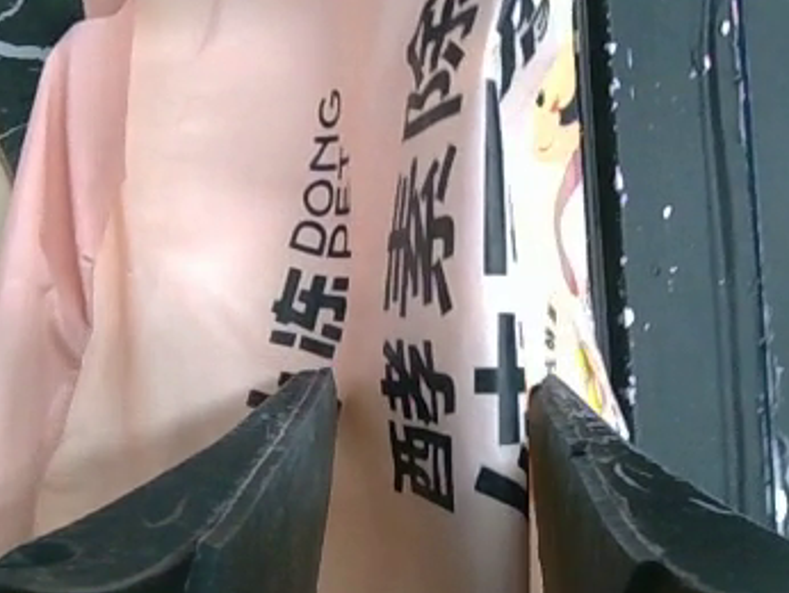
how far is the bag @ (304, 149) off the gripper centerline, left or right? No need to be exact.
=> Roughly 2 centimetres to the left for the bag @ (304, 149).
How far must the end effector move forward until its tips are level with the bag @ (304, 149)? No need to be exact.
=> Approx. 4 centimetres.
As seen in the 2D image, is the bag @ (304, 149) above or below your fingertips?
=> The bag @ (304, 149) appears above the fingertips in the 2D image.
